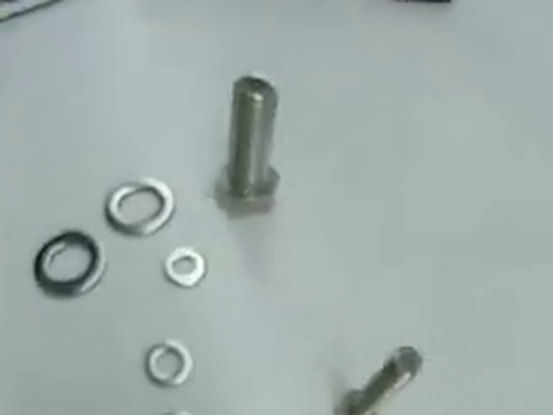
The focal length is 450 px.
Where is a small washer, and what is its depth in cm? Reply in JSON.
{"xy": [149, 186], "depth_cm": 23.4}
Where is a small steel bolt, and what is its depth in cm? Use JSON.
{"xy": [356, 413], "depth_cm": 16.2}
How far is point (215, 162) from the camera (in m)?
0.244
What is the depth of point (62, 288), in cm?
20.0
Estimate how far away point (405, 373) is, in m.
0.122
